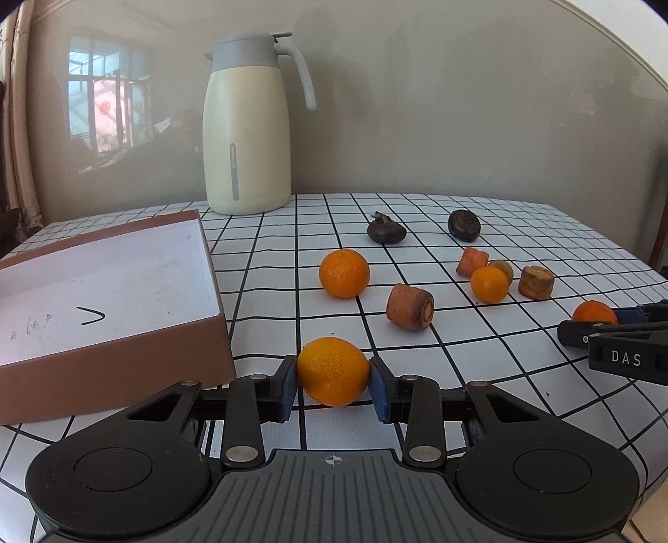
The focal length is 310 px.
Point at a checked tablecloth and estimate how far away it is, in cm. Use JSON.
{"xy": [545, 384], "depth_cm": 16.1}
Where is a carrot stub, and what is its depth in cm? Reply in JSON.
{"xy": [409, 307], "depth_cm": 20.0}
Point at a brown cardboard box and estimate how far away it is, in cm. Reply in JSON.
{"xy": [125, 288], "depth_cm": 24.7}
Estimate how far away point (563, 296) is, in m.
0.25
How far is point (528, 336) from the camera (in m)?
0.20
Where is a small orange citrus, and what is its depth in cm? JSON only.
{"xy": [333, 371], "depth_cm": 13.0}
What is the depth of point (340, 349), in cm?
13.7
